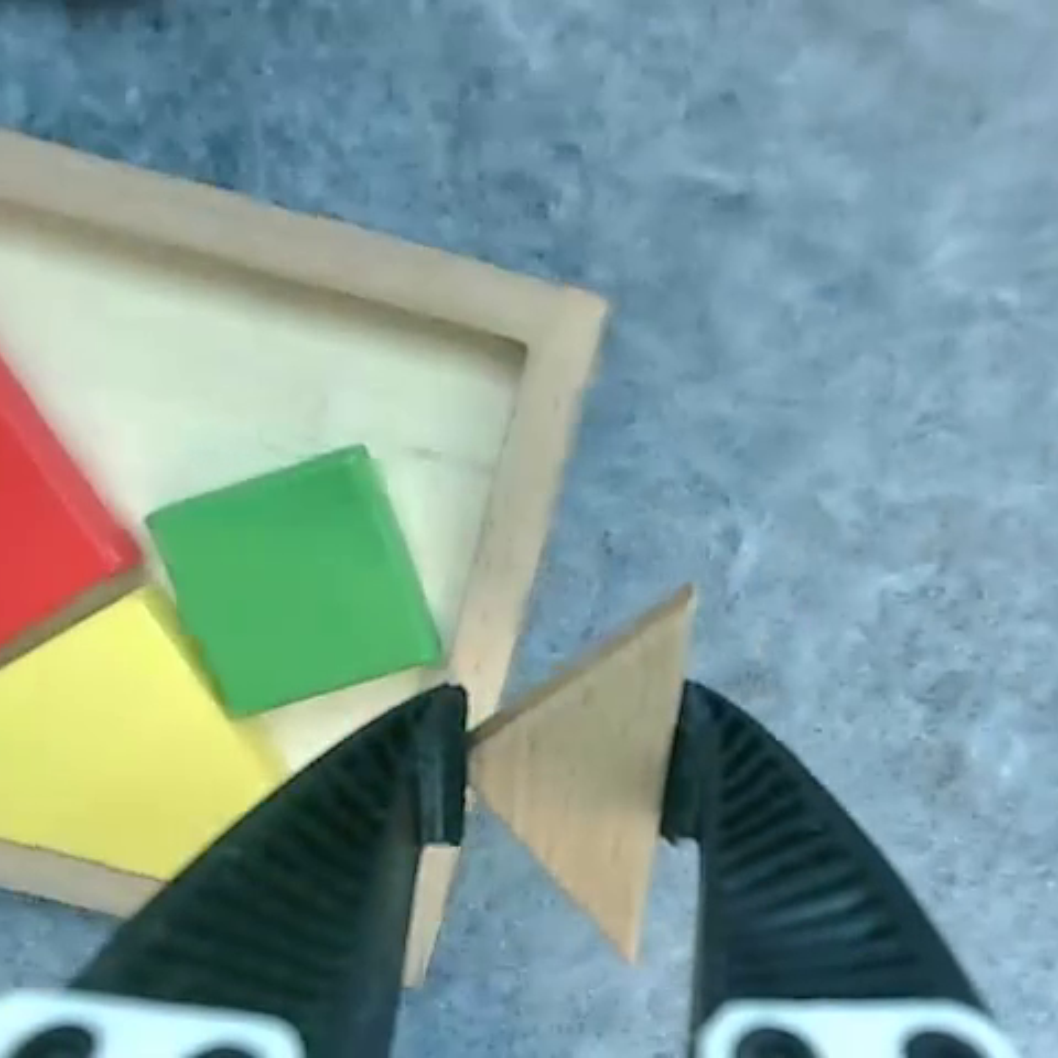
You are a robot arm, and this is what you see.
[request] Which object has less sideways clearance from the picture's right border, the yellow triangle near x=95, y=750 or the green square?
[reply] The green square.
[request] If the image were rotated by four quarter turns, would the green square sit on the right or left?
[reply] Left.
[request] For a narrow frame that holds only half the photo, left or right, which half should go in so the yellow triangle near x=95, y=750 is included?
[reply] Left.
